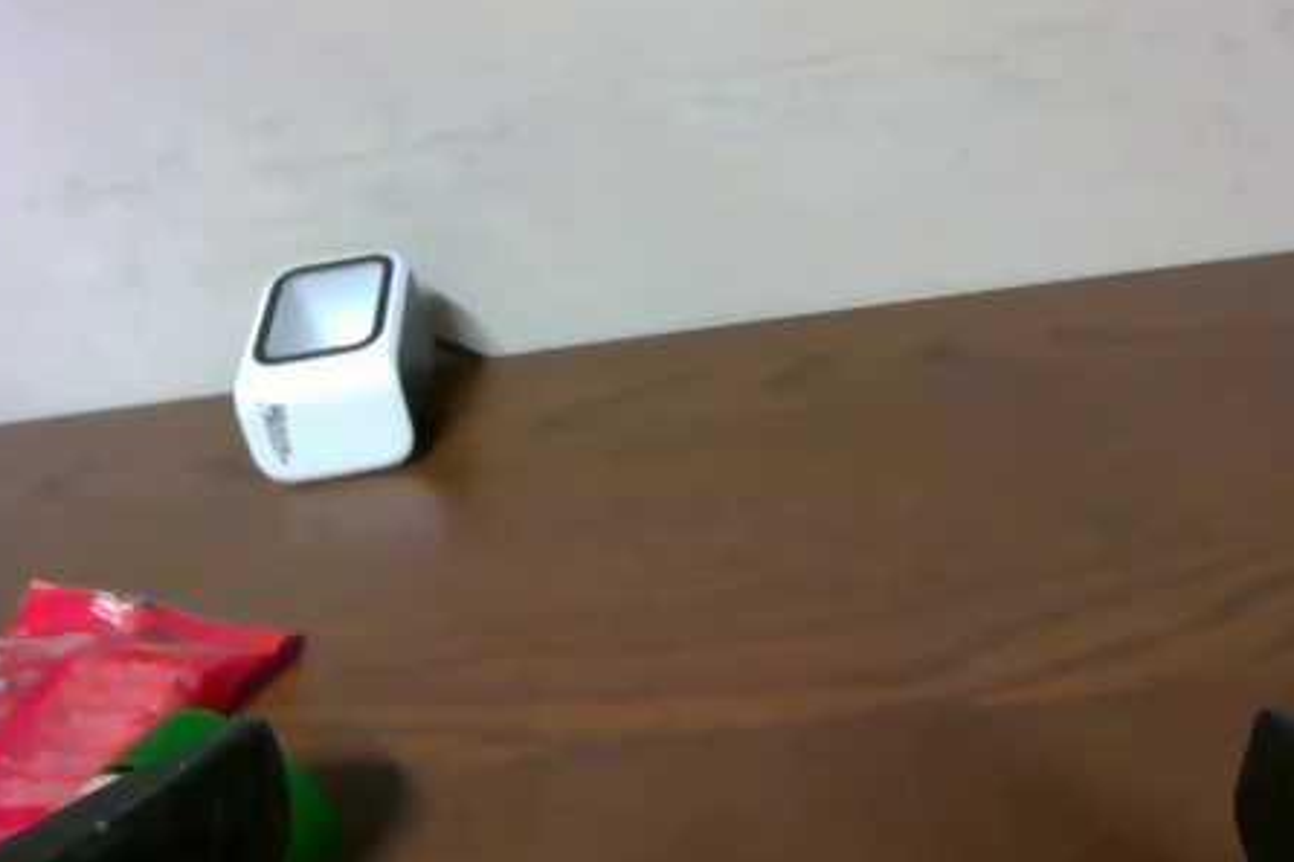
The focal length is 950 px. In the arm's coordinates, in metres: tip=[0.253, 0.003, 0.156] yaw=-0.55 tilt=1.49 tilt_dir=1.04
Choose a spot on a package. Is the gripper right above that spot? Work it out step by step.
Package: pixel (105, 660)
Spot straight below the gripper: below the picture
Gap right in the picture ≈ -0.259 m
Gap up in the picture ≈ 0.192 m
Picture right, in the arm's axes = (cos(yaw), sin(yaw)) = (cos(-0.55), sin(-0.55)) = (0.853, -0.523)
Picture up, in the arm's axes = (-sin(yaw), cos(yaw)) = (0.523, 0.853)
Move = gap right × picture right + gap up × picture up = -0.259 × (0.853, -0.523) + 0.192 × (0.523, 0.853) = (-0.121, 0.299) m
Goal = tip + move = (0.253, 0.003) + (-0.121, 0.299) = (0.132, 0.302) m
Length of the move = √((-0.121)² + 0.299²) = 0.323 m
Lined up (within 0.02 m)? 0.323 ≥ 0.02, so no
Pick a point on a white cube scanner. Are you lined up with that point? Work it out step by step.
White cube scanner: pixel (332, 387)
Spot straight below the gripper: below the picture
Gap right in the picture ≈ -0.238 m
Gap up in the picture ≈ 0.369 m
Picture right, in the arm's axes = (cos(yaw), sin(yaw)) = (cos(-0.55), sin(-0.55)) = (0.853, -0.523)
Picture up, in the arm's axes = (-sin(yaw), cos(yaw)) = (0.523, 0.853)
Move = gap right × picture right + gap up × picture up = -0.238 × (0.853, -0.523) + 0.369 × (0.523, 0.853) = (-0.010, 0.439) m
Goal = tip + move = (0.253, 0.003) + (-0.010, 0.439) = (0.243, 0.442) m
Length of the move = √((-0.010)² + 0.439²) = 0.439 m
Lined up (within 0.02 m)? 0.439 ≥ 0.02, so no
